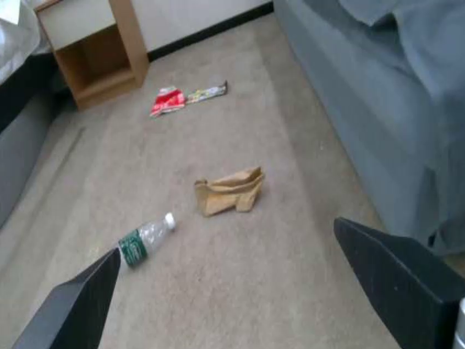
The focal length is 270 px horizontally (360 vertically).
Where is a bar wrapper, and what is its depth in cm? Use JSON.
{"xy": [201, 95], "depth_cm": 118.3}
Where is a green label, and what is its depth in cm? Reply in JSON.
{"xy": [131, 244], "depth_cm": 65.7}
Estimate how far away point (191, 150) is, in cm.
94.3
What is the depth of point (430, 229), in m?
0.381
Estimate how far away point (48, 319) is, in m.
0.084
